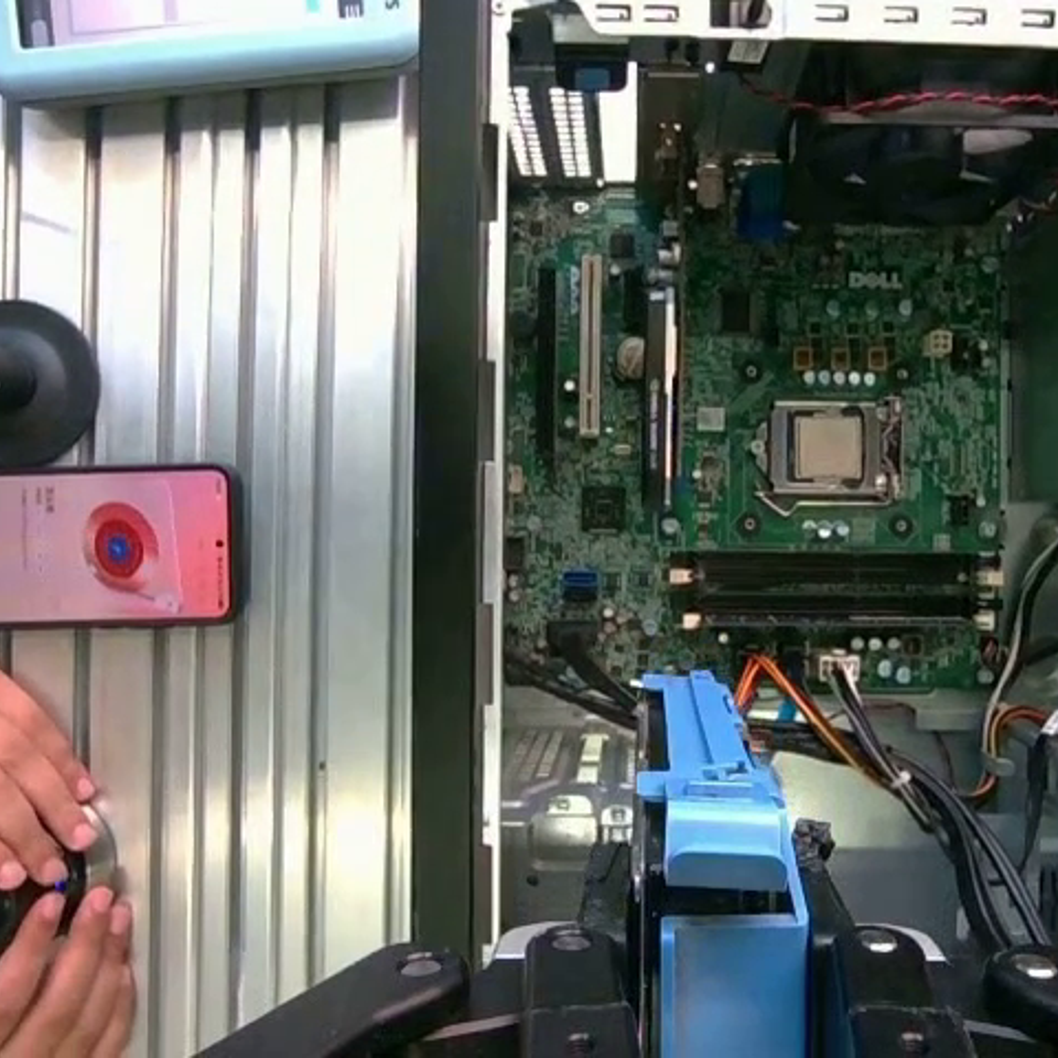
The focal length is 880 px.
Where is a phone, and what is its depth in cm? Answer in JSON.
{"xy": [65, 545], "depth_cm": 42.3}
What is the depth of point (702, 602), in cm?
41.5
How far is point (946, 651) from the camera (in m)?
0.43
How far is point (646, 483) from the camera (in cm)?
35.8
